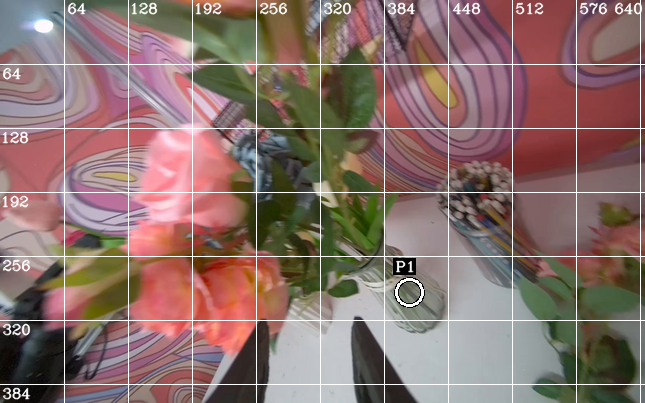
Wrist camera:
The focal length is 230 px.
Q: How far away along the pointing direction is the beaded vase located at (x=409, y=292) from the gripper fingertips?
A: 20.5 cm
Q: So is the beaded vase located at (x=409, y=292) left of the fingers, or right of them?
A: Right
